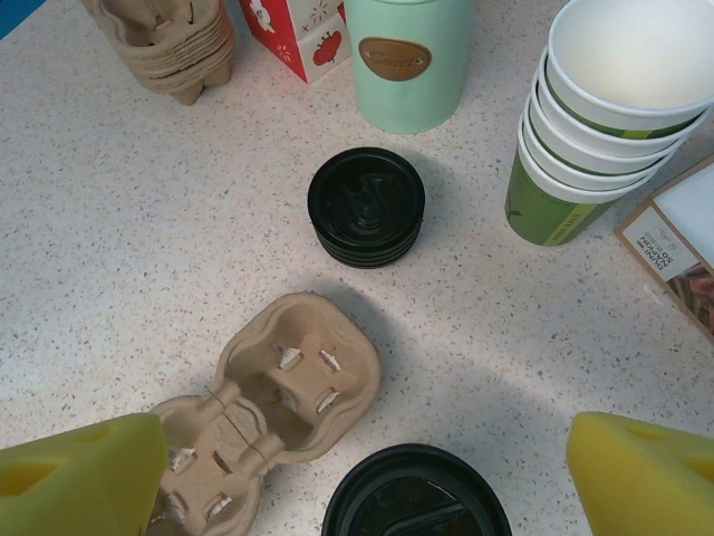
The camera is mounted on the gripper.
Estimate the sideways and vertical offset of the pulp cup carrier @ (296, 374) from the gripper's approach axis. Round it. left by 5 cm, down by 15 cm
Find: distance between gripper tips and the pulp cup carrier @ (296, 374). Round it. 26 cm
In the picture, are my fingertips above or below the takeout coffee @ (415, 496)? above
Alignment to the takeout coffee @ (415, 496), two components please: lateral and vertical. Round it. right by 2 cm, down by 11 cm
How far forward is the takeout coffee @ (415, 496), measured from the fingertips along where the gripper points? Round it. 6 cm
